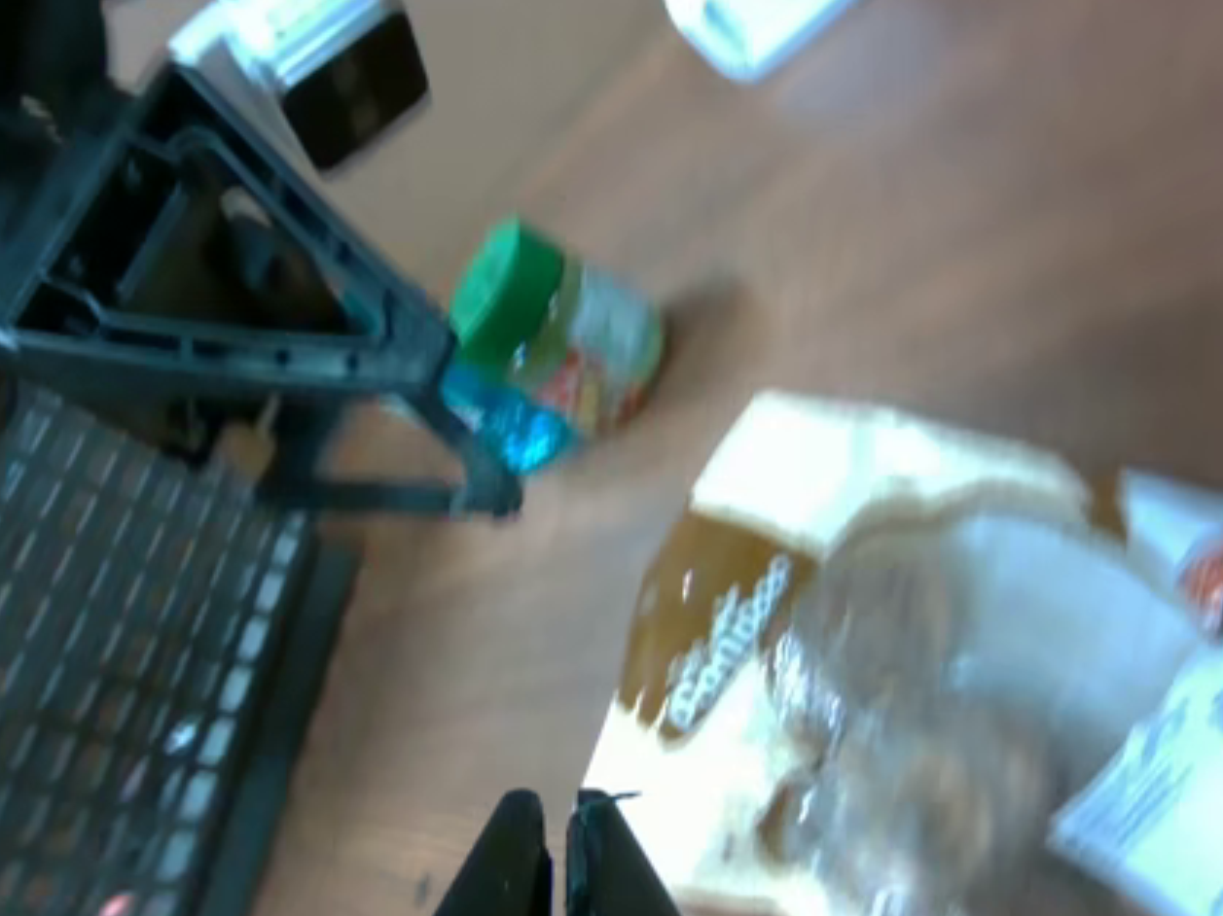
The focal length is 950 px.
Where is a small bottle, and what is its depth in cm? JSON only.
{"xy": [556, 328], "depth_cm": 39.5}
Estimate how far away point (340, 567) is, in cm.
69.8
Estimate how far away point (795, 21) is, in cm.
42.6
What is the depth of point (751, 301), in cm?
38.1
